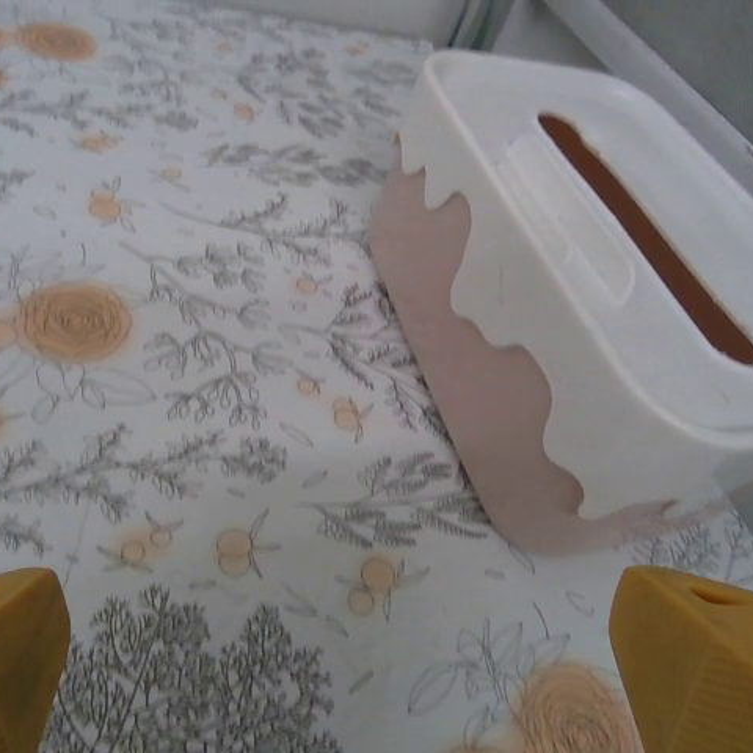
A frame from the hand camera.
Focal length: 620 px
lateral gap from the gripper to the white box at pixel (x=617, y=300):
Right by 8.5 cm
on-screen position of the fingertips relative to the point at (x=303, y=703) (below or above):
Above
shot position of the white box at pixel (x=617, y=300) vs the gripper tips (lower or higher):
Higher
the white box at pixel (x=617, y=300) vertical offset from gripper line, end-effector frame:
Up by 1.0 cm
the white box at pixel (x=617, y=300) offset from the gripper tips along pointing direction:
10.9 cm
